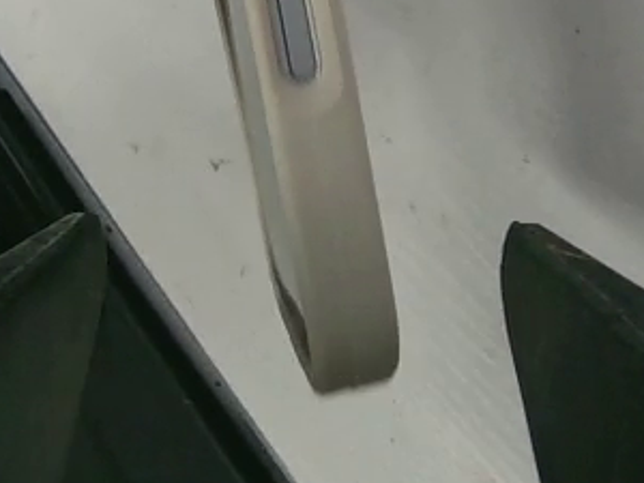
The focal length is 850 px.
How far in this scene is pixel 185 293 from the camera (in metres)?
0.329

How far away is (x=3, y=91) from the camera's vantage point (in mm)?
400

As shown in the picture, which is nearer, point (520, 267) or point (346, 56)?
point (346, 56)

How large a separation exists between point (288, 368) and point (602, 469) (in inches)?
7.71

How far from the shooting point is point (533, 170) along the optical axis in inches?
8.48

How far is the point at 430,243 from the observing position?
0.797ft

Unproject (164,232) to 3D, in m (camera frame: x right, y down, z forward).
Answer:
(-0.062, -0.004, 0.333)

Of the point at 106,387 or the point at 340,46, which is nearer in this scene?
the point at 340,46

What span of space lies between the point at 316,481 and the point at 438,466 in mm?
55

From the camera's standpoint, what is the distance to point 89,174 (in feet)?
1.193

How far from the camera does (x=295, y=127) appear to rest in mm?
102

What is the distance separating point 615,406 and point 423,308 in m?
0.150

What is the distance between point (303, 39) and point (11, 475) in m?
0.065

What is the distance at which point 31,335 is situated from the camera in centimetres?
11.3

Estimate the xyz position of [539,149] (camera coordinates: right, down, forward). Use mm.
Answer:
(55, -23, 213)

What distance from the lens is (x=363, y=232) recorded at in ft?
0.350

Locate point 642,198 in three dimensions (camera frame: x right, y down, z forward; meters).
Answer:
(0.075, -0.010, 0.197)

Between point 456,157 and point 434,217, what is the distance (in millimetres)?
19

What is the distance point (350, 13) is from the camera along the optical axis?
0.808ft

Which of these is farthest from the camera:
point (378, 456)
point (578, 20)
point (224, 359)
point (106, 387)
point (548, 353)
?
point (106, 387)

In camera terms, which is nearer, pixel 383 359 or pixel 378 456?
pixel 383 359

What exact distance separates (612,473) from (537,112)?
0.415 ft

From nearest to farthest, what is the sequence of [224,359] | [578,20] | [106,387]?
[578,20] < [224,359] < [106,387]
